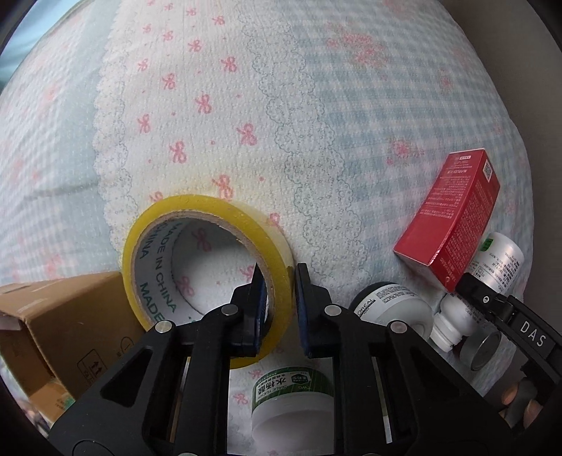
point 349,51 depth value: 5.7 inches
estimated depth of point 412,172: 5.9 inches
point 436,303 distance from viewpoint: 6.1 inches
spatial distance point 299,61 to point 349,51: 2.0 inches
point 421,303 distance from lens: 4.4 inches
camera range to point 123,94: 5.1 inches
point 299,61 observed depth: 5.6 inches
